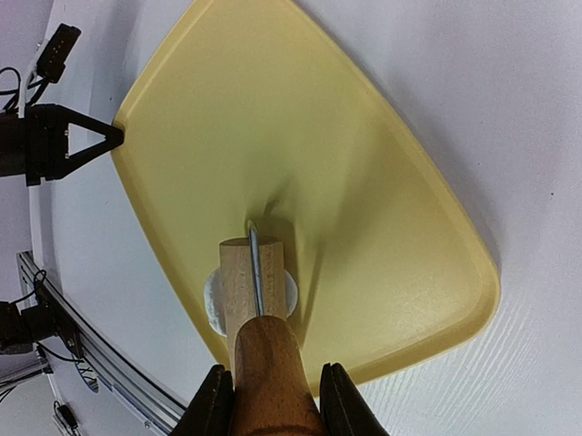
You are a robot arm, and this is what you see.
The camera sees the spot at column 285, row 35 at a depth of 17.3 centimeters.
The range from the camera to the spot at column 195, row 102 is 21.4 centimeters.
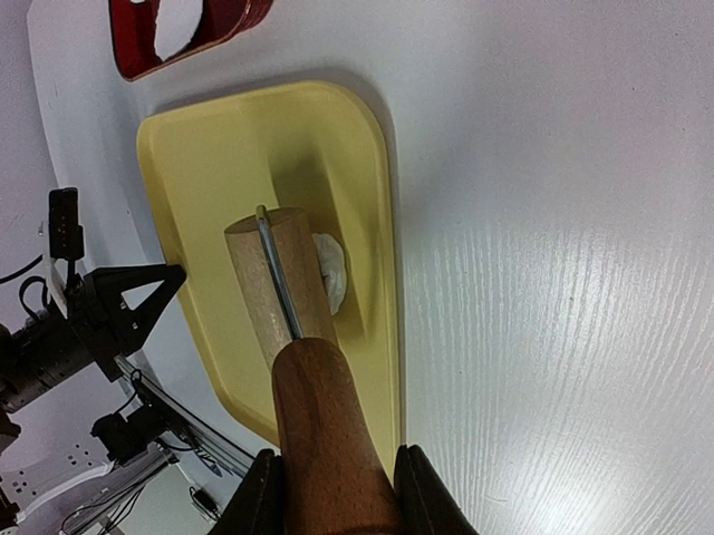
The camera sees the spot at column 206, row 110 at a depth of 20.1 centimeters.
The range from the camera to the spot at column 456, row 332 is 17.0 centimeters.
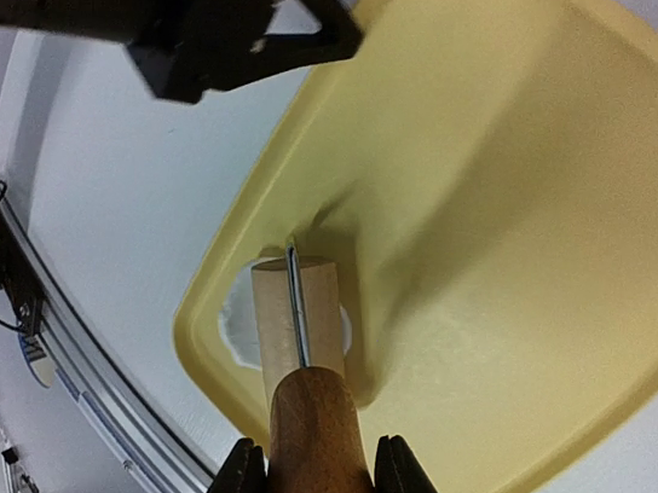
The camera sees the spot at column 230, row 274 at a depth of 24.5 centimeters.
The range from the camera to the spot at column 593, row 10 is 13.5 centimeters.
